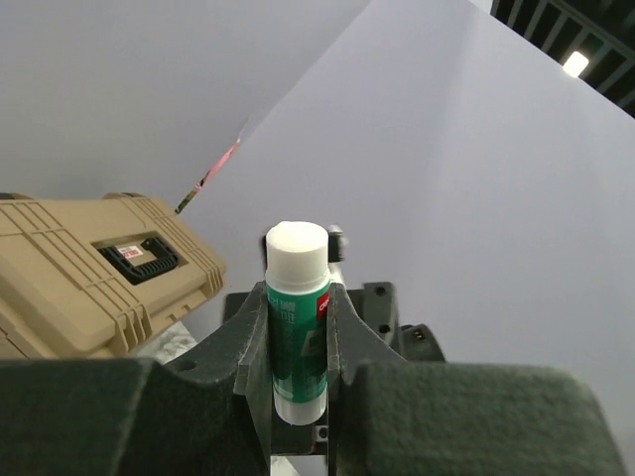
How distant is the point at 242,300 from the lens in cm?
26.3

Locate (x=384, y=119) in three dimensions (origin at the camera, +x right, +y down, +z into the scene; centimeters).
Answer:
(13.6, -26.5, 83.4)

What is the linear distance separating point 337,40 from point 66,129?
0.588 meters

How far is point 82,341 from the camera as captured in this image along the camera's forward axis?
1.237 ft

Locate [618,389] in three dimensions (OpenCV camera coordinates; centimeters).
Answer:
(53.5, 26.3, 69.1)

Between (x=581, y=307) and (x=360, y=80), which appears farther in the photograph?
(x=360, y=80)

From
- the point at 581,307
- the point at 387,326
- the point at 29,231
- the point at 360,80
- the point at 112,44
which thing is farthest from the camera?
the point at 360,80

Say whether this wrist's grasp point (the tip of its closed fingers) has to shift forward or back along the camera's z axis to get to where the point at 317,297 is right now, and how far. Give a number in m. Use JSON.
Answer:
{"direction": "back", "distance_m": 0.035}

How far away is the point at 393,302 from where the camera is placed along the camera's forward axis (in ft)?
0.815

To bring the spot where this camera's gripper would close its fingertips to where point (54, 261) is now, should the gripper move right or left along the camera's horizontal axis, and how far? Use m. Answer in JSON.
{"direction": "left", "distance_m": 0.282}

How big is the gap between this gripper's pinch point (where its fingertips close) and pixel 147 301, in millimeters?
405

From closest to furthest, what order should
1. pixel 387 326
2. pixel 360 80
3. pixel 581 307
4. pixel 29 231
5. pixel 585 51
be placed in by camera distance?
pixel 387 326
pixel 29 231
pixel 581 307
pixel 360 80
pixel 585 51

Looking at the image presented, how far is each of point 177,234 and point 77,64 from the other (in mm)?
300

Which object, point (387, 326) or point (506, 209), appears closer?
point (387, 326)

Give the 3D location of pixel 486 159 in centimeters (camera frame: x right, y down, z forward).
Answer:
(32.9, -16.6, 76.9)

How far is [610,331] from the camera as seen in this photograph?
0.697m

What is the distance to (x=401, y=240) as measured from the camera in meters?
0.814

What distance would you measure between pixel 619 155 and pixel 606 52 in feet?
7.310

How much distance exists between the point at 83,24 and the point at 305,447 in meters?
0.577

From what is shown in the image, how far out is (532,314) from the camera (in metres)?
0.736

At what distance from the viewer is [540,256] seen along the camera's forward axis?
0.735 m

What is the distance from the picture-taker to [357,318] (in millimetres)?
106

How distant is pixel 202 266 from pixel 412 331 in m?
0.467

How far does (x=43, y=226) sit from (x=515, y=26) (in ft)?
10.097

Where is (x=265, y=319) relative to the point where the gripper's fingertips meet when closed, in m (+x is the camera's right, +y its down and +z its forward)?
(-0.008, 0.002, -0.042)

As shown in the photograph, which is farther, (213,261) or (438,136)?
(438,136)

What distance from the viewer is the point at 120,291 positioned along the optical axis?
466 mm
